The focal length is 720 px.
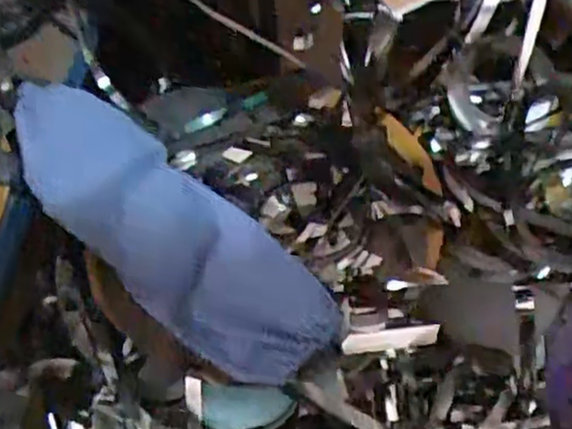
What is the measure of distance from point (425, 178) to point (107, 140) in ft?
1.22

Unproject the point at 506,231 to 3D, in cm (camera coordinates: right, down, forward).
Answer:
(25.6, 2.0, 83.3)

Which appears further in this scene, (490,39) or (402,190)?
(402,190)

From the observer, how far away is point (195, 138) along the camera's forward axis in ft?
2.91

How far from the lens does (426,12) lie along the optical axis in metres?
0.69

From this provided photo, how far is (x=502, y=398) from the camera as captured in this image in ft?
3.60

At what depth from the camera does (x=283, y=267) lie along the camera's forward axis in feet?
2.38

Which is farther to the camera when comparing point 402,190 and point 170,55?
point 170,55

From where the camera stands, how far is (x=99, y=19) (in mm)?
958

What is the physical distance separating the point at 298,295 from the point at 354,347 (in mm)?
78

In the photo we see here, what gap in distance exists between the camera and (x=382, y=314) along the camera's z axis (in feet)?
2.40

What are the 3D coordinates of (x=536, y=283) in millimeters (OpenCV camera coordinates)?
(288, 79, 824)

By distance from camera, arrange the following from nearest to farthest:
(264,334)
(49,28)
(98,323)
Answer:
(264,334)
(98,323)
(49,28)

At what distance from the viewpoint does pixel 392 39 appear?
2.382 feet

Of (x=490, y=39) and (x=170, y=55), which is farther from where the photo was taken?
(x=170, y=55)

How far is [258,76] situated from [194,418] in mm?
493

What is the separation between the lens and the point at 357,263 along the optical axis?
774 mm

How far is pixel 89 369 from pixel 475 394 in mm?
596

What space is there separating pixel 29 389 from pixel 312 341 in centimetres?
31.5

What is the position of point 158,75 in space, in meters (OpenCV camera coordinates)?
(-0.186, -0.204, 1.050)

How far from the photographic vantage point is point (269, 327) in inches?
27.68

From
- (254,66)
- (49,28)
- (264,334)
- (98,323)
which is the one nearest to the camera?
(264,334)

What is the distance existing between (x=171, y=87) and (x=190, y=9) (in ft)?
0.60
